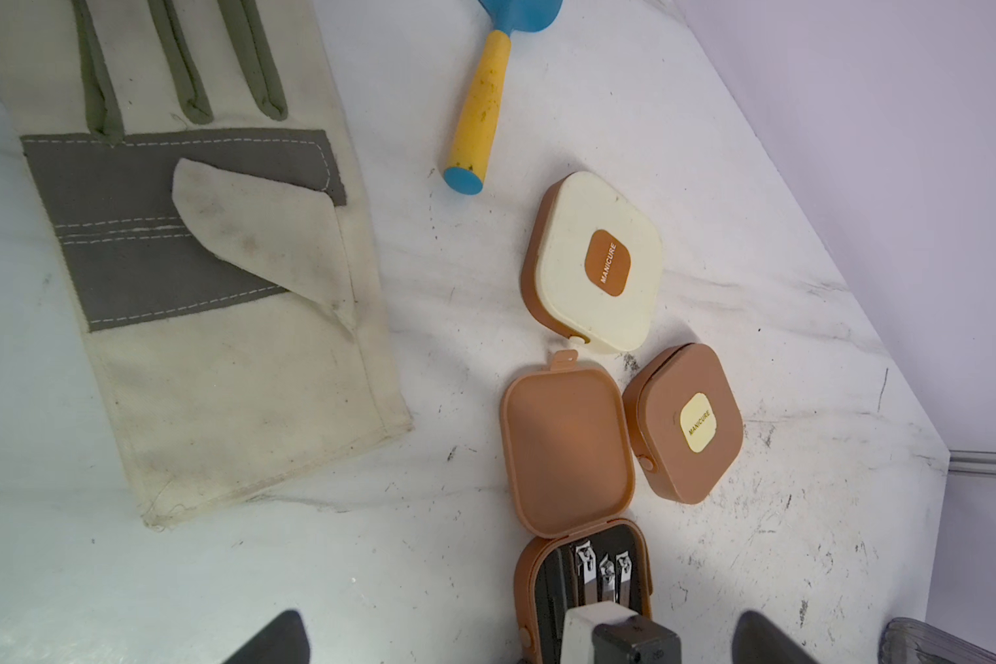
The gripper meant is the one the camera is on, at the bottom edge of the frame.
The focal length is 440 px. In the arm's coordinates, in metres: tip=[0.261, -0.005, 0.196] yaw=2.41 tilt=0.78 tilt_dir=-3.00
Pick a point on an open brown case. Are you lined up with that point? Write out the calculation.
Open brown case: pixel (564, 452)
Going straight down, the gripper lands at: (354, 514)
Error right in the picture ≈ 0.143 m
Error up in the picture ≈ 0.030 m
Picture right, in the arm's axes = (cos(yaw), sin(yaw)) = (cos(2.41), sin(2.41)) = (-0.744, 0.668)
Picture up, in the arm's axes = (-sin(yaw), cos(yaw)) = (-0.668, -0.744)
Move = error right × picture right + error up × picture up = 0.143 × (-0.744, 0.668) + 0.030 × (-0.668, -0.744) = (-0.126, 0.073) m
Target = tip + move = (0.261, -0.005) + (-0.126, 0.073) = (0.135, 0.068) m
Length of the move = √((-0.126)² + 0.073²) = 0.146 m
Lined up (within 0.02 m)? 0.146 ≥ 0.02, so no
